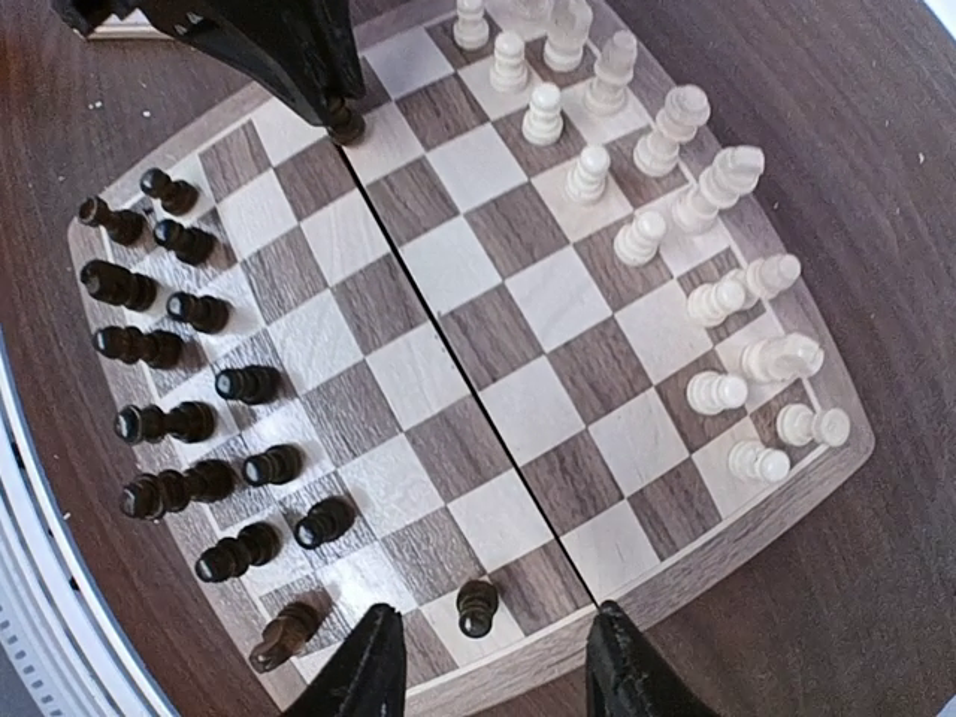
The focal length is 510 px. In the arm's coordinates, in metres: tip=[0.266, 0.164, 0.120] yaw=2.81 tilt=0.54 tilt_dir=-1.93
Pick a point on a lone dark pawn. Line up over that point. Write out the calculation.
Lone dark pawn: pixel (475, 605)
Where the gripper would land: (491, 535)
Error right in the picture: about -0.005 m
Error up in the picture: about -0.021 m
Picture right, in the arm's axes = (cos(yaw), sin(yaw)) = (cos(2.81), sin(2.81)) = (-0.946, 0.326)
Picture up, in the arm's axes = (-sin(yaw), cos(yaw)) = (-0.326, -0.946)
Move = error right * picture right + error up * picture up = -0.005 * (-0.946, 0.326) + (-0.021) * (-0.326, -0.946) = (0.012, 0.018) m
New position = tip + move = (0.266, 0.164) + (0.012, 0.018) = (0.278, 0.182) m
Distance to move = sqrt(0.012^2 + 0.018^2) = 0.022 m
Already lined up (within 0.02 m)? 0.022 >= 0.02, so no
